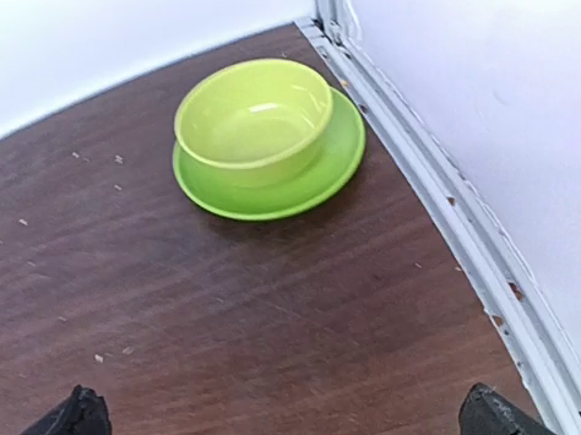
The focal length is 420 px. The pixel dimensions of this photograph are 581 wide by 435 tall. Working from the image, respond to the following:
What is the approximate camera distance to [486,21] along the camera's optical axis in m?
0.214

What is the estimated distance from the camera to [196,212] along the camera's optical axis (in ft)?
1.016

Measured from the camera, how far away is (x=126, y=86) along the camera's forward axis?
425 millimetres

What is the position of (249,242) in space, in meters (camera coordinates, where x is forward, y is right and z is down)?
(0.290, -0.029, 0.017)

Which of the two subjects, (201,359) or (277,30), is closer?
(201,359)

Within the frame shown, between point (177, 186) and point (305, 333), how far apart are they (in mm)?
161

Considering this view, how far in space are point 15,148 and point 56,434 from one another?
1.441 feet

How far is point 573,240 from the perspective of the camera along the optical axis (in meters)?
0.202

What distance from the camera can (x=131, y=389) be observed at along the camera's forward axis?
238mm

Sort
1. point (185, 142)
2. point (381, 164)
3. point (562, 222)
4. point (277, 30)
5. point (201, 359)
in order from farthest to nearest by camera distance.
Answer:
point (277, 30) → point (381, 164) → point (185, 142) → point (201, 359) → point (562, 222)

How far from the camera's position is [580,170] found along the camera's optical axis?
0.600 feet

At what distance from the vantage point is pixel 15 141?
407mm

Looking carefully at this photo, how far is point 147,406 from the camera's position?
0.757 feet

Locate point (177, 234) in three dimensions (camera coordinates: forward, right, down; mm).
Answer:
(301, -84, 13)

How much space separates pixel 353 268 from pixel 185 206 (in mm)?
138

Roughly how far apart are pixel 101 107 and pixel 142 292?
0.794ft

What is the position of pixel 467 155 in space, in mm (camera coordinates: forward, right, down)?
(293, 134, -46)

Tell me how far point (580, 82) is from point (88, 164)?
1.272ft

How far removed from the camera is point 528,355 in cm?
21.3

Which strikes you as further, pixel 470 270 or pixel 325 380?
pixel 470 270

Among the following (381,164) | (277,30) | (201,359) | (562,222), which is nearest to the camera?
(562,222)

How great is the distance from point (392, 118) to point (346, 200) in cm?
10.0

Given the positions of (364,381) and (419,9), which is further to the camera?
(419,9)
